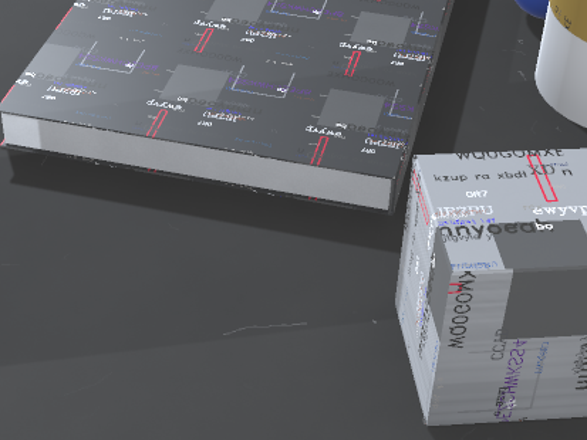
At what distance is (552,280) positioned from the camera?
38.5 cm

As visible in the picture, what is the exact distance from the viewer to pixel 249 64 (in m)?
0.559

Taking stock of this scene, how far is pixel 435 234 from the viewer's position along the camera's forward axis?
0.397m

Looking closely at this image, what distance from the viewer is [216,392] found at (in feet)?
1.414

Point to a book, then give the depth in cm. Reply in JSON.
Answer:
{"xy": [253, 41], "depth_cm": 57.4}
